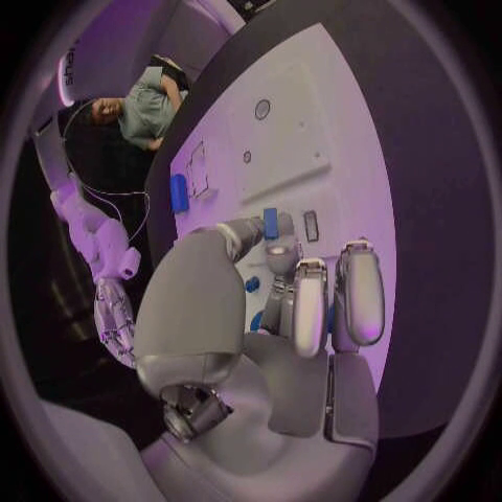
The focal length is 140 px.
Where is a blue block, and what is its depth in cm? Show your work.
Location: (178, 182)
Endpoints: (176, 175), (180, 212)
Span in the image = √((180 − 176)² + (212 − 175)²) = 37 px
Physical span ≈ 6.2 cm
Distance from the camera = focal length × physical span / span in the image = 140 × 6.2 / 37 = 23.5 cm
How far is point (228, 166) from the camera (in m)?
0.19
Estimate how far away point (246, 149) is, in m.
0.16
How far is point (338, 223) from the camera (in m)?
0.11
